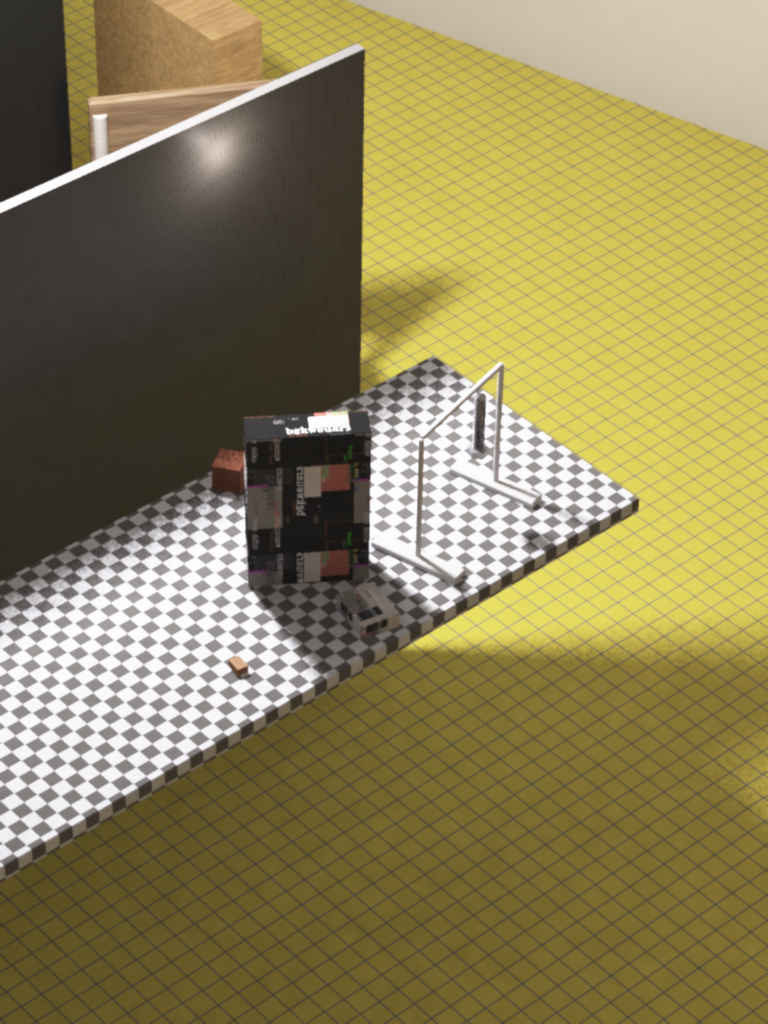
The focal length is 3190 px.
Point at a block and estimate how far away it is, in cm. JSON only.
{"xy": [228, 471], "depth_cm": 513.7}
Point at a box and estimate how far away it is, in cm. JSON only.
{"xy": [367, 610], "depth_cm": 490.7}
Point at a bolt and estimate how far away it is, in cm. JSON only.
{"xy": [478, 441], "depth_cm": 503.0}
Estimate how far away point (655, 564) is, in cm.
633.1
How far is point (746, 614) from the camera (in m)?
6.22
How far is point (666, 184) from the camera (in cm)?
735.5
